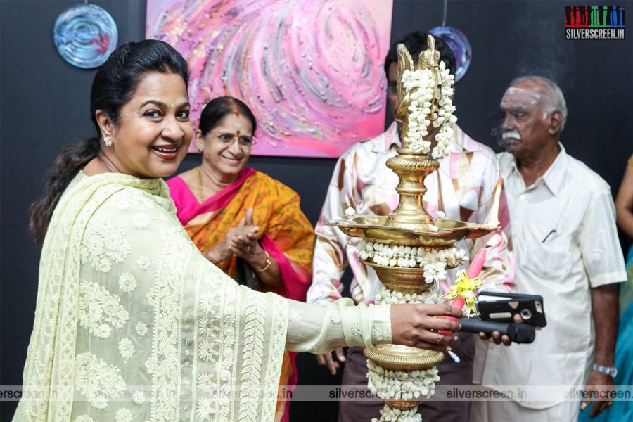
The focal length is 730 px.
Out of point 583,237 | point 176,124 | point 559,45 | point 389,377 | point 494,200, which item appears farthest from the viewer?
point 559,45

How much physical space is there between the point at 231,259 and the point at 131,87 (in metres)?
1.41

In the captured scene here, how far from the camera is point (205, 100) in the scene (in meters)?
3.82

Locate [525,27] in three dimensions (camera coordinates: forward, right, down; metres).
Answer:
(4.01, 1.15, -1.01)

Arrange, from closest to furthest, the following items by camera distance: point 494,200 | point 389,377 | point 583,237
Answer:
1. point 389,377
2. point 494,200
3. point 583,237

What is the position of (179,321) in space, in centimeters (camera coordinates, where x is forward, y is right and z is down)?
(180, -34, 27)

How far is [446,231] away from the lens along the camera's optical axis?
61.8 inches

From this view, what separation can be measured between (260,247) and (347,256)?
54 centimetres

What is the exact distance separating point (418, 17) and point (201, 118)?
1348 mm

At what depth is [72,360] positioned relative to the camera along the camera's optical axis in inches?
73.5

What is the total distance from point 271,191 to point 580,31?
1.97 m

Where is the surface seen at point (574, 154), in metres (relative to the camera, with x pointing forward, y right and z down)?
(4.08, 1.45, -0.32)

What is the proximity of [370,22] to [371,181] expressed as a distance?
133 cm

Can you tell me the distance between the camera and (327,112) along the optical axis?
3.89 metres

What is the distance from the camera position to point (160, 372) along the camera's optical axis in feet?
5.98

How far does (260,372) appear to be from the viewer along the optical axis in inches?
72.0

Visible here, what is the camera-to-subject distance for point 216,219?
11.1 feet

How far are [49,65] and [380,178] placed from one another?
204cm

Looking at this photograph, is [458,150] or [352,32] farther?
[352,32]

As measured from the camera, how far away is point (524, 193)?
3518mm

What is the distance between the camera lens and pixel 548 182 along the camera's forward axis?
3.48m

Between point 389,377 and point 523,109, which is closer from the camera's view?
point 389,377
